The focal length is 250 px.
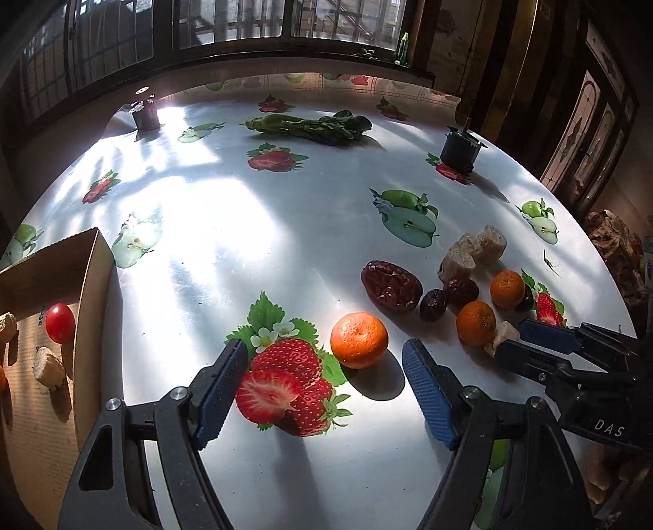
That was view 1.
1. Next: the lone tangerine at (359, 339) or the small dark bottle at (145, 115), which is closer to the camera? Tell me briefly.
That would be the lone tangerine.
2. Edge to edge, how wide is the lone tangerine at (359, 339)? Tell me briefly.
It's about 1.3 inches across.
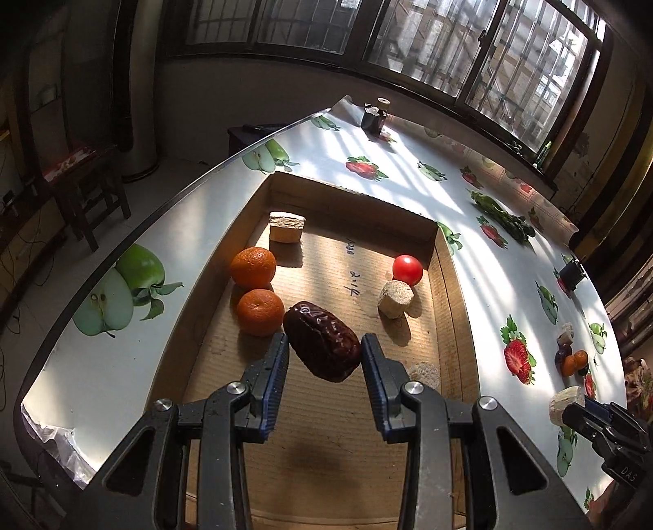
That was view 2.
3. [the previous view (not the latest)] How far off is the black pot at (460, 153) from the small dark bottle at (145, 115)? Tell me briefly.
Roughly 24.1 inches in a straight line.
